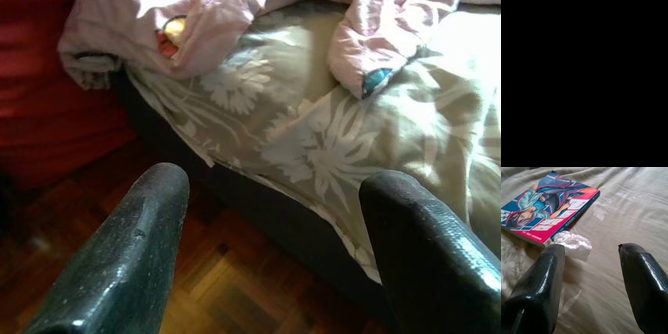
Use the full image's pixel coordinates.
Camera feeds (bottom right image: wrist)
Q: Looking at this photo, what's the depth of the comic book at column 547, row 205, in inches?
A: Roughly 12 inches.
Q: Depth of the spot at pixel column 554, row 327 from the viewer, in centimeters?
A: The camera is 7 centimeters from the spot at pixel column 554, row 327.
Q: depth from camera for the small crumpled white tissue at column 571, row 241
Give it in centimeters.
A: About 23 centimeters.
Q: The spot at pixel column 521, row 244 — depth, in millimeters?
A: The depth is 263 millimeters.
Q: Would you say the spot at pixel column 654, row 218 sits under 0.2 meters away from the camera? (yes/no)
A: No
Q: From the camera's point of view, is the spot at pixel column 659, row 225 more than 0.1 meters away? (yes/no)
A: Yes
